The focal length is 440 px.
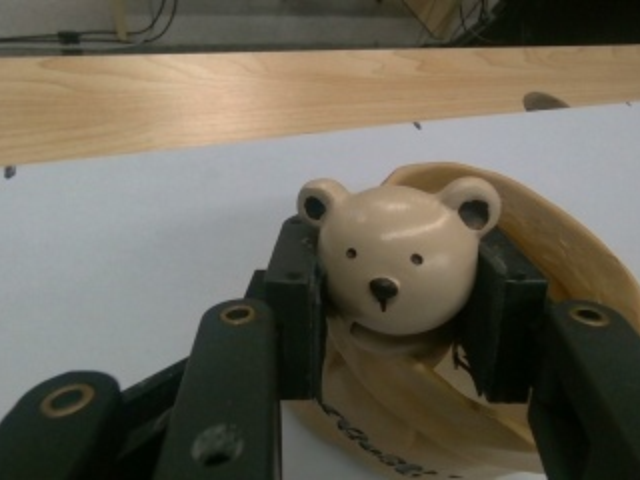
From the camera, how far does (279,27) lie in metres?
1.488

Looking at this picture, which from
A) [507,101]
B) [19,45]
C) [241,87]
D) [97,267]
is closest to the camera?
[97,267]

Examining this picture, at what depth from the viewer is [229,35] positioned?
1407mm

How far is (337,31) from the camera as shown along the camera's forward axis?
5.083 feet

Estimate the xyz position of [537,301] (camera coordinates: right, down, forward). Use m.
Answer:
(0.038, 0.011, 0.073)

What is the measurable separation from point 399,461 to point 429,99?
26.2 cm

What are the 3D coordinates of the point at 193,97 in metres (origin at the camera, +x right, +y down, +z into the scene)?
(-0.075, -0.084, 0.259)

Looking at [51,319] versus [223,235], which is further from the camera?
[223,235]

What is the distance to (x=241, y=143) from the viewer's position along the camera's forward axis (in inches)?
8.55

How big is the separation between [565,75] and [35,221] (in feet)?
1.325

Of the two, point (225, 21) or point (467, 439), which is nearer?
point (467, 439)

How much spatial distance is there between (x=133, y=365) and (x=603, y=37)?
129.5cm

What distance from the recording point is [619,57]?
16.26 inches

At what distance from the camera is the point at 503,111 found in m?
0.317

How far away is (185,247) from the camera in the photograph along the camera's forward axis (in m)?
0.178

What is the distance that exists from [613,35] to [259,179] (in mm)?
1195

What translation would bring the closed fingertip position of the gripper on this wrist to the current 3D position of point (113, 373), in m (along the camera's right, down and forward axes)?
(-0.083, 0.042, 0.035)

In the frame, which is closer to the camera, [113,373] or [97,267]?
[113,373]

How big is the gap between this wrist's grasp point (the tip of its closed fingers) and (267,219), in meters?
0.092

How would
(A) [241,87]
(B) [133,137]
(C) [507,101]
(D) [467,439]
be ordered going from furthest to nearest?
(C) [507,101] → (A) [241,87] → (B) [133,137] → (D) [467,439]

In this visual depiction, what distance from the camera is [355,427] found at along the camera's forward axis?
0.106 metres

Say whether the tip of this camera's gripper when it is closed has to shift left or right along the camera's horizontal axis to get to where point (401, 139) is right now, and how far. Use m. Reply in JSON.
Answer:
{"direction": "right", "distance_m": 0.031}

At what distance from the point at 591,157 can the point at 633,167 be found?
31mm

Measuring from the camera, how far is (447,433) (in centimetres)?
8.3

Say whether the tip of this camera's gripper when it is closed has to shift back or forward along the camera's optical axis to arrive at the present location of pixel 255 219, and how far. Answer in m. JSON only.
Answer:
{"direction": "forward", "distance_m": 0.082}

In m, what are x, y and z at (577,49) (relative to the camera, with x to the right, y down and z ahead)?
(0.247, -0.184, 0.404)

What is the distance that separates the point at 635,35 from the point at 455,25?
75.0 centimetres
